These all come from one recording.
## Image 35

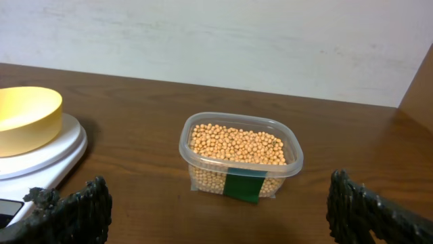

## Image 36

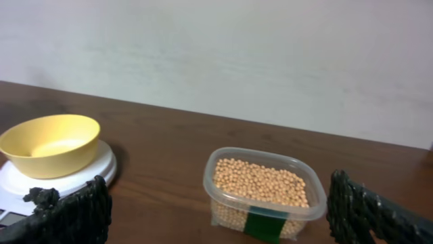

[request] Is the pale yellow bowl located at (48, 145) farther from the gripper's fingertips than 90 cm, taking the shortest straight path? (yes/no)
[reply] no
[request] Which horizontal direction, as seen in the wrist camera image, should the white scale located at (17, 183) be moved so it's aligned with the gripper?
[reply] right
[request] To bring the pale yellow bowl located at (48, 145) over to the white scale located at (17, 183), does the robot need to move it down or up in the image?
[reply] down
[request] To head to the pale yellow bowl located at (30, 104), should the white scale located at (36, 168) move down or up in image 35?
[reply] up
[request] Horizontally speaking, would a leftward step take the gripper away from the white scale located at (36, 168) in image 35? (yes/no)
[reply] no
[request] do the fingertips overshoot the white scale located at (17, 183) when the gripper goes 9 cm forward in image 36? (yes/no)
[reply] no
